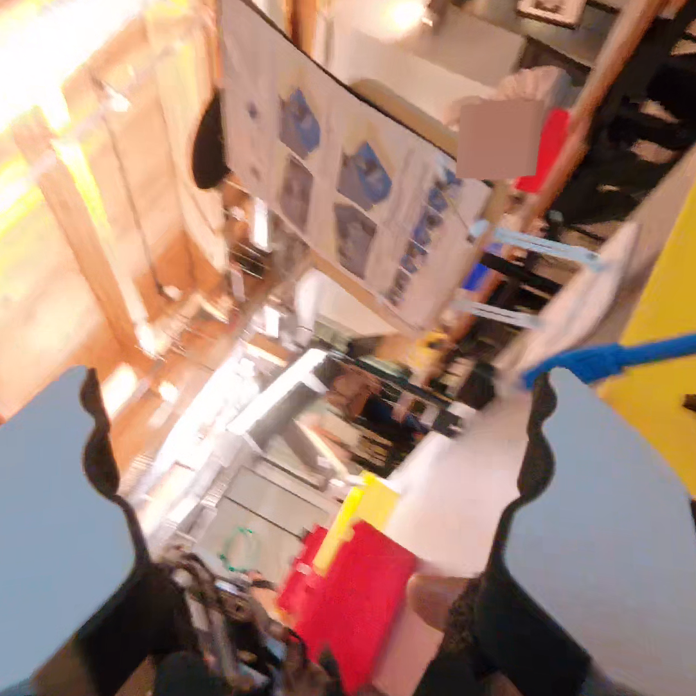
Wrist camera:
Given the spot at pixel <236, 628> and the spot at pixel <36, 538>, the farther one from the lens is the spot at pixel <236, 628>.
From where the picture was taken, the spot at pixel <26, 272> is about 352.1 cm away.
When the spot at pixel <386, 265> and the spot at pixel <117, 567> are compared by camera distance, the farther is the spot at pixel <386, 265>.
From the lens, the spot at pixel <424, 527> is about 84.4 cm away.
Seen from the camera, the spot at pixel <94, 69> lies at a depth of 335.9 cm.
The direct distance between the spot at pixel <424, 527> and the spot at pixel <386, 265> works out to 43.1 cm.
